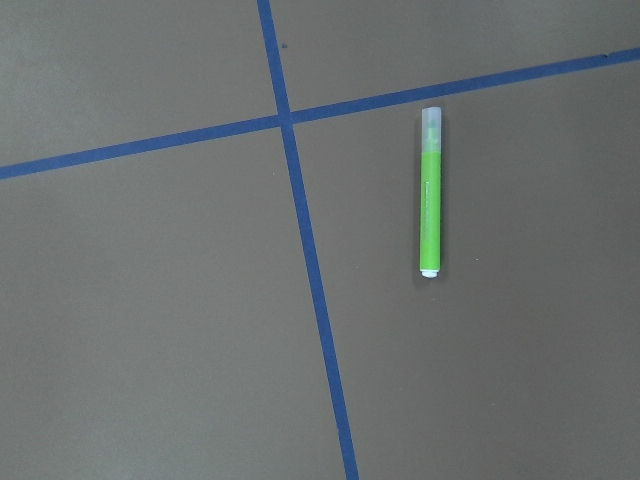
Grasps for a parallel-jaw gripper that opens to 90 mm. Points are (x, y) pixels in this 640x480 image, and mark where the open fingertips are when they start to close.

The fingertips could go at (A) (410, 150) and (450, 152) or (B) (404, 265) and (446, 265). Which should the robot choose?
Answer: A

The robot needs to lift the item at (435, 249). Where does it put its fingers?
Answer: [[406, 192], [451, 193]]

